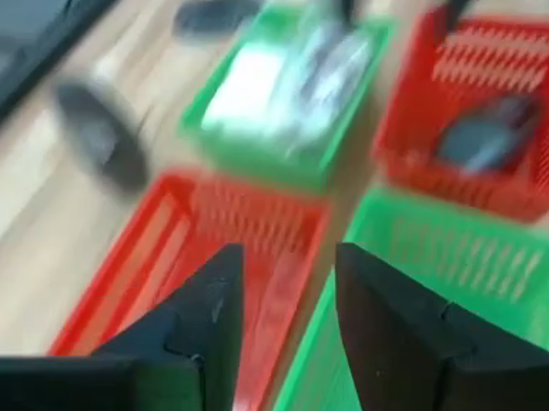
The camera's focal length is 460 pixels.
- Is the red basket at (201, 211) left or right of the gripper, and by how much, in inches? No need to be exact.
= left: 2
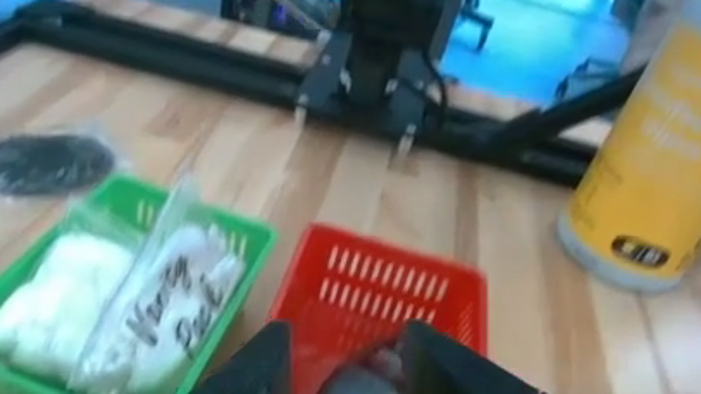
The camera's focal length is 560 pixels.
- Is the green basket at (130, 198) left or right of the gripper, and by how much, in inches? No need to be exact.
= left: 5
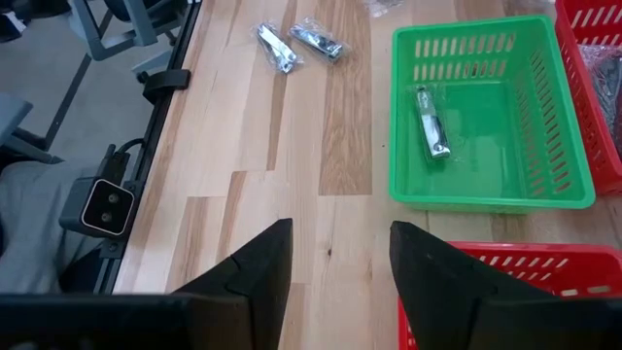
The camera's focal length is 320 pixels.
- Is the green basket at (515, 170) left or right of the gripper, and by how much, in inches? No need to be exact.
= right: 6
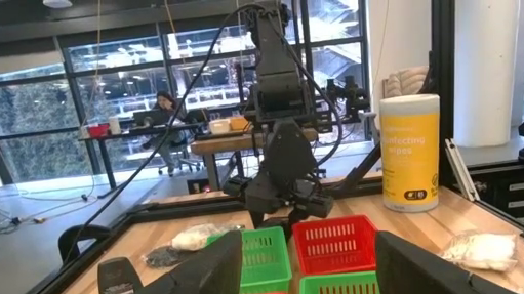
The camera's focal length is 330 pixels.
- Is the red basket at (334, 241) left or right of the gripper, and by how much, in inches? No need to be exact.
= right: 3
